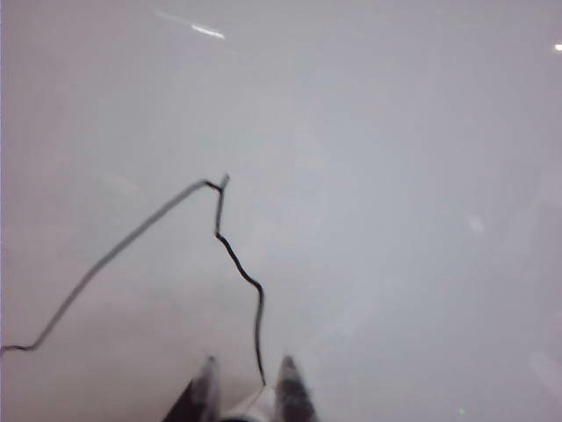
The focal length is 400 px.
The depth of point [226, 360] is 23.3 cm.
